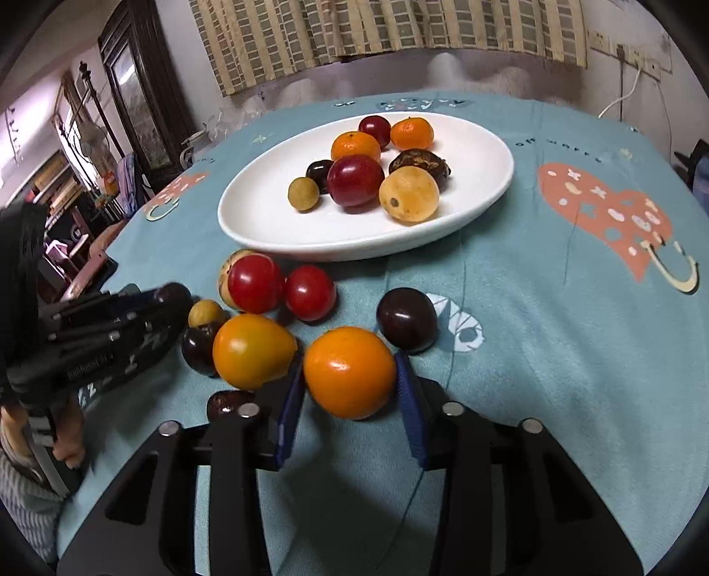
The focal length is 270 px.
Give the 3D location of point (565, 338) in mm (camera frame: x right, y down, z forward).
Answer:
(104, 24, 101)

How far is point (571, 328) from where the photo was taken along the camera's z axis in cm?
10.2

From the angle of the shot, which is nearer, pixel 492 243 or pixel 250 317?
pixel 250 317

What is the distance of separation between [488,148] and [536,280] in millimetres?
136

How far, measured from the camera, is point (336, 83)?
0.84m

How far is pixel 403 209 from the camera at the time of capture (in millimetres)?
160

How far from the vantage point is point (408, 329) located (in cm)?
11.3

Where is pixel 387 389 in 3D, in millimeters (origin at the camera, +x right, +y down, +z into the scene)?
(14, 39, 101)

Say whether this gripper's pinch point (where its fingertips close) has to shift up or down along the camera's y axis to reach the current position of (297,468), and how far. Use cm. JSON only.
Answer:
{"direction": "down", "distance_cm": 4.1}

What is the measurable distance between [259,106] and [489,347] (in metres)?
1.36

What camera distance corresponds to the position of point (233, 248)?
213 millimetres

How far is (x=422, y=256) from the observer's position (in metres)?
0.16

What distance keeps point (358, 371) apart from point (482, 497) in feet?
0.21

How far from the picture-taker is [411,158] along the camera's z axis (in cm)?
18.6

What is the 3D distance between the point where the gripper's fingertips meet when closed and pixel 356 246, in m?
0.06

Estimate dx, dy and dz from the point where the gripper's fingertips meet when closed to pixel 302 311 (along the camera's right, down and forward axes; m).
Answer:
(-0.026, -0.026, 0.007)

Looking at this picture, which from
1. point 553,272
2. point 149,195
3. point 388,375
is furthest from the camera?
point 149,195

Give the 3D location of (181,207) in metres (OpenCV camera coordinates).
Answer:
(-0.235, -0.114, 0.312)

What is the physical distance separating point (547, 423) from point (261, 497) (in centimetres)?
12.8

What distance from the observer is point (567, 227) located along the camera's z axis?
0.14 metres

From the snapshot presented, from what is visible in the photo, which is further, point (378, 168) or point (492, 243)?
point (378, 168)

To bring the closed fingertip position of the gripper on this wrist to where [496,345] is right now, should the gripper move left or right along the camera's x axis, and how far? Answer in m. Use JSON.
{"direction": "right", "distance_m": 0.066}

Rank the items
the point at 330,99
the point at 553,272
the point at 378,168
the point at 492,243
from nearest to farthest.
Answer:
the point at 553,272, the point at 492,243, the point at 378,168, the point at 330,99

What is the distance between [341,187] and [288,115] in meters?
0.48

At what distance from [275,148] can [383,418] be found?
0.970 ft

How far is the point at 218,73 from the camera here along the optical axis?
823 mm
